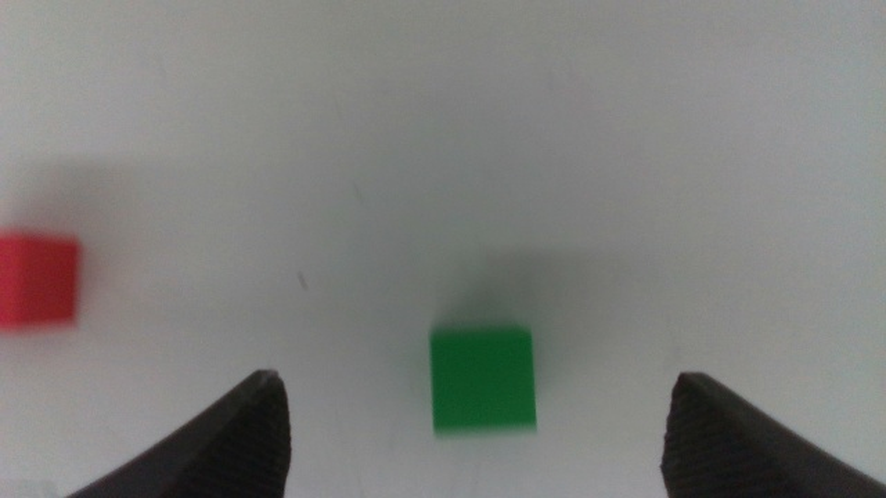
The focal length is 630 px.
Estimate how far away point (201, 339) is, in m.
0.34
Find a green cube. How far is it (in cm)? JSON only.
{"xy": [482, 376], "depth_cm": 29.6}
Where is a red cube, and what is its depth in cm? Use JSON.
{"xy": [39, 281], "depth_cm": 30.7}
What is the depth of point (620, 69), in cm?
35.7
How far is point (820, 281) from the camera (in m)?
0.35
